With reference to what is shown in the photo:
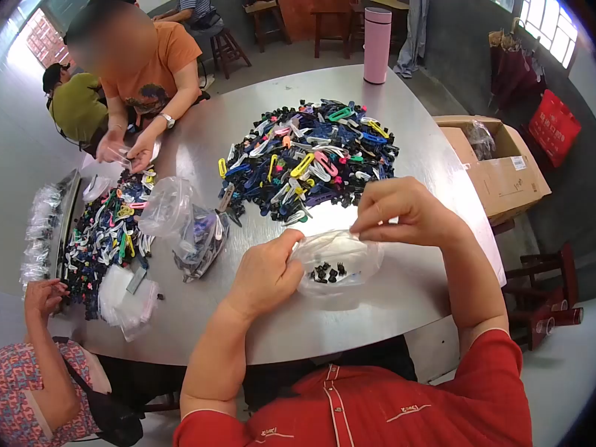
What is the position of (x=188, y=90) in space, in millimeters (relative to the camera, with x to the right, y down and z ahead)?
(-324, -404, 549)

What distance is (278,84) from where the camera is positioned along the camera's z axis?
0.562 metres

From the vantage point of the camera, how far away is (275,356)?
37.6cm

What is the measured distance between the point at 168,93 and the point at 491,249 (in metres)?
0.973

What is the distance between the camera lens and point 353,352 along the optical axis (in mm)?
492

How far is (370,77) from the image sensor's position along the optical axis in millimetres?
507

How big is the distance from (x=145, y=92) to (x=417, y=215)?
32.78 inches

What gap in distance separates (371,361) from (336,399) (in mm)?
269

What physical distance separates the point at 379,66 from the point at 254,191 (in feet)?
1.556

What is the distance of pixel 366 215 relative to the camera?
0.758ft

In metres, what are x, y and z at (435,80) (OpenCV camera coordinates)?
(1.288, -1.300, 1.511)

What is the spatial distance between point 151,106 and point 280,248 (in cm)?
76.4

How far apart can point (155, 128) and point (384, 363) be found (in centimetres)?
84.9

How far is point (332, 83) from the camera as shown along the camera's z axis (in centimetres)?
53.7

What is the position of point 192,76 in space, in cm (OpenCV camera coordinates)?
(-31.6, -45.7, 54.2)

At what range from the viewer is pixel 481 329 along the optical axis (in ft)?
0.785

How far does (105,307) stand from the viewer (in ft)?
1.173

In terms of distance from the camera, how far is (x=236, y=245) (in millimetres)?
407
